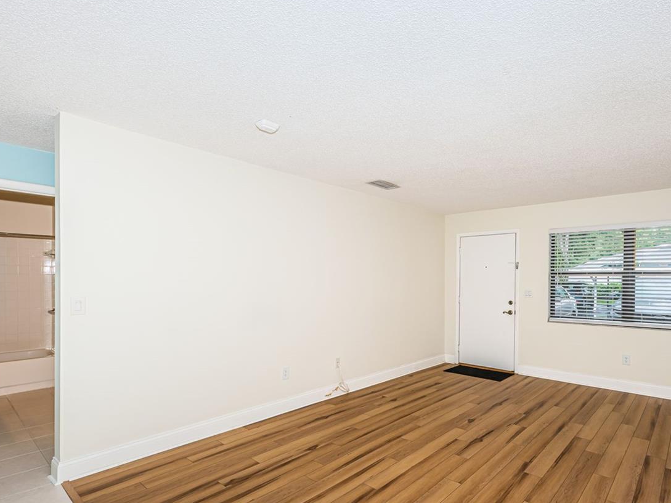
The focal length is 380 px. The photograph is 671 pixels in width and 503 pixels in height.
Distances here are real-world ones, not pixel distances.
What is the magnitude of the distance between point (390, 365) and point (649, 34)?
4.38 m

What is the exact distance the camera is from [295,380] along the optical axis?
4007 millimetres

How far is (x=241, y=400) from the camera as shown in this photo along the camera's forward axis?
11.8 ft

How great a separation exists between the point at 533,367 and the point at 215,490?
168 inches

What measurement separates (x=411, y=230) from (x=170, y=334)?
3455 millimetres

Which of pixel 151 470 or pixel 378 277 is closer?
pixel 151 470

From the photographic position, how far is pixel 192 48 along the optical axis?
2.00 meters

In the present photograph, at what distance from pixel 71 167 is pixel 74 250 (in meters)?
0.57

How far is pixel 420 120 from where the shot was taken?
8.49ft

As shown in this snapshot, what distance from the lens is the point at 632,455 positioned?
2473 mm

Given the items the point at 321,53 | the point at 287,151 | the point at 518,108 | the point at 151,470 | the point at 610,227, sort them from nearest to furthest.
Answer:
the point at 321,53
the point at 518,108
the point at 151,470
the point at 287,151
the point at 610,227

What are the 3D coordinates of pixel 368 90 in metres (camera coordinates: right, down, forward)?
(0.21, -0.92, 2.25)

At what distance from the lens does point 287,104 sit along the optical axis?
98.9 inches

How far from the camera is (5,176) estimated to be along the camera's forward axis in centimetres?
357

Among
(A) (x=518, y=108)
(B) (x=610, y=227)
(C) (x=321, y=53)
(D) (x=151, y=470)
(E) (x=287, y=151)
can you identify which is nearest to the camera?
(C) (x=321, y=53)

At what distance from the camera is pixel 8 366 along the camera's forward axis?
5.19 metres

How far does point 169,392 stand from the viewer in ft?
10.6

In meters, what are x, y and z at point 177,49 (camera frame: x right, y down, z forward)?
(-0.72, -0.95, 2.02)

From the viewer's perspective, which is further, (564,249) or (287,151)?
(564,249)

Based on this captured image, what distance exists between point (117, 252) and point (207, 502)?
6.14 feet

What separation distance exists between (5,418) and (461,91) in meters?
5.15

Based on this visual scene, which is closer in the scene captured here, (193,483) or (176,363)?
(193,483)

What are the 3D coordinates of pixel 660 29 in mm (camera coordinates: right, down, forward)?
(1410, -964, 1496)
